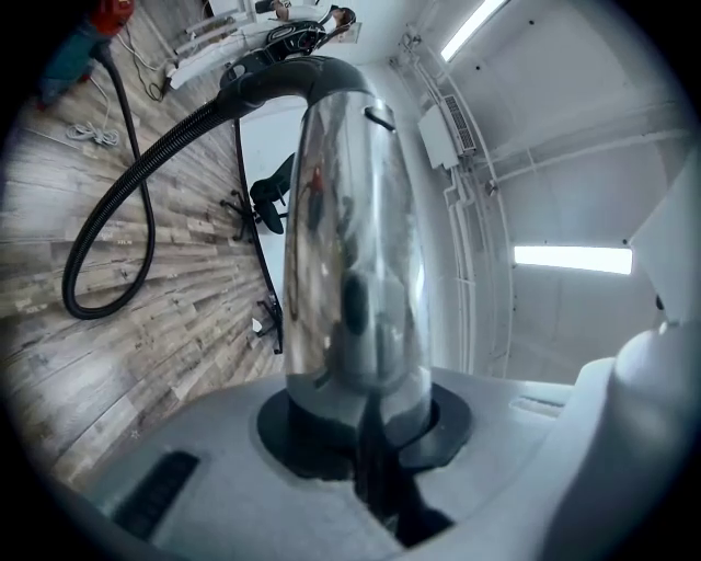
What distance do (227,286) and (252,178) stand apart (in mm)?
1645

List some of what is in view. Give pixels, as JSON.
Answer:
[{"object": "hose", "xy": [119, 208]}, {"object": "chrome tube", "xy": [352, 241]}]

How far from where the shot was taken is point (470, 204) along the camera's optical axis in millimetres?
1994

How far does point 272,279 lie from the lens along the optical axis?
214.4 centimetres

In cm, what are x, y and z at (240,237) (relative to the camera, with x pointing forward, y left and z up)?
(156.3, 125.4, 45.6)

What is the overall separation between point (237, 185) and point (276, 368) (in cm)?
232.5

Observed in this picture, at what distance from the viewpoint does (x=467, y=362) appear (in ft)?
8.178

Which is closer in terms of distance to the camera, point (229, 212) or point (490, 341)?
point (229, 212)

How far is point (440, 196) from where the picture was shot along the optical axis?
243.2 centimetres

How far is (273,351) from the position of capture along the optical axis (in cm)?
171.8

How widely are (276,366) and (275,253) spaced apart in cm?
142.2

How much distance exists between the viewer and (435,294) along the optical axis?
8.777 feet

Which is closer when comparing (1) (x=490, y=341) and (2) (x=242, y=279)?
(2) (x=242, y=279)

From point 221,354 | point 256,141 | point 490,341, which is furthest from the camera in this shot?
point 490,341

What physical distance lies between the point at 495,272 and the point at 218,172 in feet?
12.896

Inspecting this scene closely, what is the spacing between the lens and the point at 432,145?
1975 millimetres

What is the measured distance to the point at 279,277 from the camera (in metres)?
2.160

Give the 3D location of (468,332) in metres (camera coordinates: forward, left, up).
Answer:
(2.368, -1.840, -0.879)
